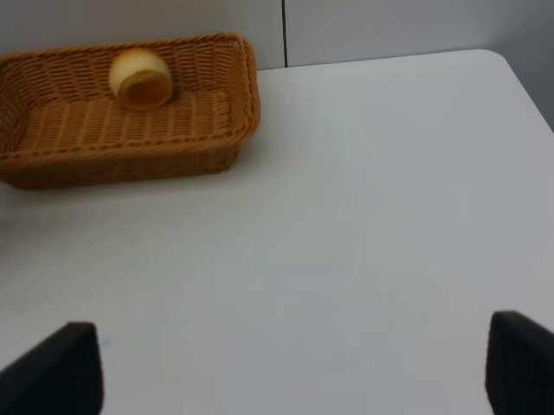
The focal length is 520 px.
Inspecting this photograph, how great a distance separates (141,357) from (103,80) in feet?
1.278

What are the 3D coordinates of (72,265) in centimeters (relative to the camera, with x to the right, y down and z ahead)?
(-19.3, 5.2, 50.0)

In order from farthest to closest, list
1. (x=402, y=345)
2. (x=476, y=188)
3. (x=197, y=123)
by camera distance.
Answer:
(x=197, y=123), (x=476, y=188), (x=402, y=345)

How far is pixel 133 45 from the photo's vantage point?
2.075 feet

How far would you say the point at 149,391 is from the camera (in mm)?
411

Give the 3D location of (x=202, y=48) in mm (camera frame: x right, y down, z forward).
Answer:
(-88, -198, 640)

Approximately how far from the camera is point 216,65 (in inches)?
25.88

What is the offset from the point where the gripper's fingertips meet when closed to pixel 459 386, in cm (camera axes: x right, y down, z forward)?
(13.4, 10.1, 27.6)

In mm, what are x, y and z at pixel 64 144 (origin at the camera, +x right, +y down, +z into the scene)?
(-253, -79, 632)

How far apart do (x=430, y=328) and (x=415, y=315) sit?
0.053ft

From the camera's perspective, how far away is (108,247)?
1.679 ft

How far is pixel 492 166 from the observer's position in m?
0.550

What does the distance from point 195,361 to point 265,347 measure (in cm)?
5.8

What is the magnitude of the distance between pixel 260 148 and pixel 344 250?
0.173m

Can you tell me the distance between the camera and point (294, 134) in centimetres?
60.9

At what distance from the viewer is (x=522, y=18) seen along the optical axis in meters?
0.675

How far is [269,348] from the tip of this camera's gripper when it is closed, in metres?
0.318

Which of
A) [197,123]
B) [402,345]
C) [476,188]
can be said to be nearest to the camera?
[402,345]

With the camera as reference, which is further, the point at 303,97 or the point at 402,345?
the point at 303,97

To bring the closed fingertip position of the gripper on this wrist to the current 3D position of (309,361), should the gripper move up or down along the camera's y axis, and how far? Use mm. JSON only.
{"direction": "down", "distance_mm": 90}

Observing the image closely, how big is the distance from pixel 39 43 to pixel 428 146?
1.641ft

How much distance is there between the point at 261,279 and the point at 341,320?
0.268ft

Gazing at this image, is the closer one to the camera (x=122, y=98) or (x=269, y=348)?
(x=269, y=348)

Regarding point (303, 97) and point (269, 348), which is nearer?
point (269, 348)

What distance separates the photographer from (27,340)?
0.450 m

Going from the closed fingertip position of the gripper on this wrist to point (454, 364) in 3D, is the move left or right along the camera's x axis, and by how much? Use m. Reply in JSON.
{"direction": "right", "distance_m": 0.134}

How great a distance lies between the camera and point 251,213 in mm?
529
